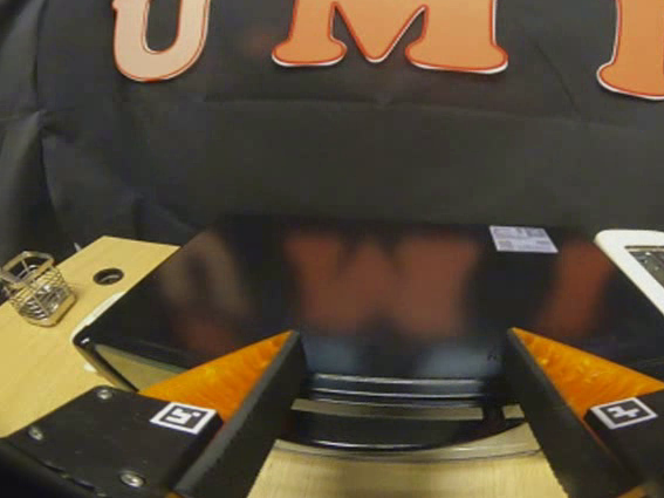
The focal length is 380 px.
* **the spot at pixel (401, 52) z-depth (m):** 0.473
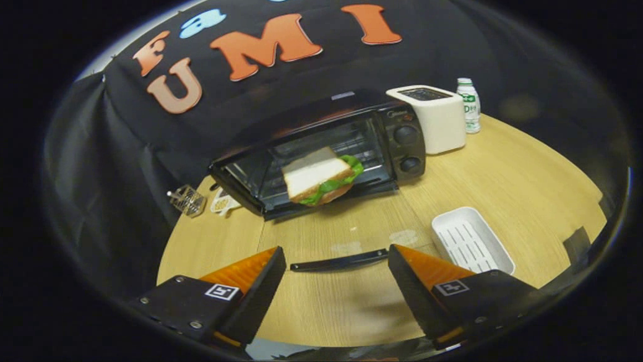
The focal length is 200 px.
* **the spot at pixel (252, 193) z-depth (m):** 0.404
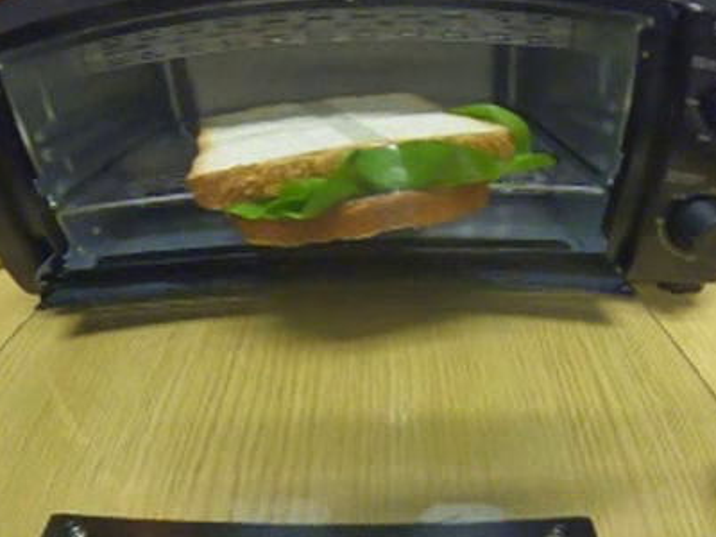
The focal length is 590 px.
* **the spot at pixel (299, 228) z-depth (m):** 0.191
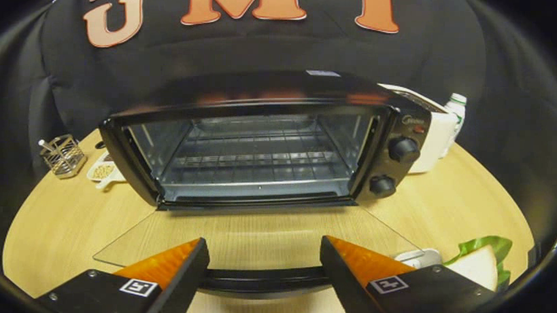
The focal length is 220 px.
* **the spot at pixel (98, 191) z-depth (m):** 0.346
